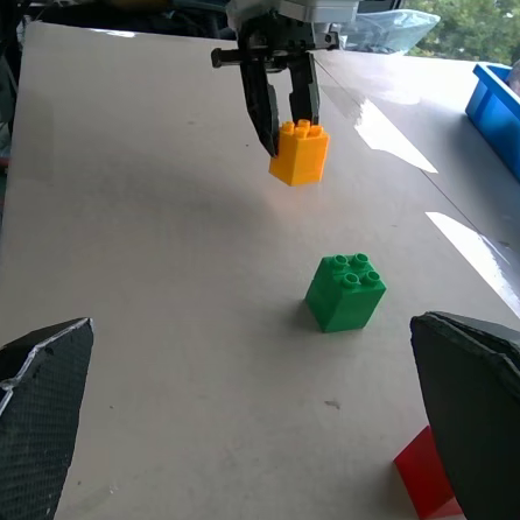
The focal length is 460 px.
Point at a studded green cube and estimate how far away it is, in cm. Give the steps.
Position in the image: (346, 288)
Endpoints: (305, 297), (385, 286)
Size in the image = √((385 − 305)² + (297 − 286)²) = 81 px
True size ≈ 4.9 cm
Distance = focal length × true size / size in the image = 460 × 4.9 / 81 = 27.8 cm
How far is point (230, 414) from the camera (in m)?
0.23
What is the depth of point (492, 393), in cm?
7.0
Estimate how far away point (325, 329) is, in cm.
27.9
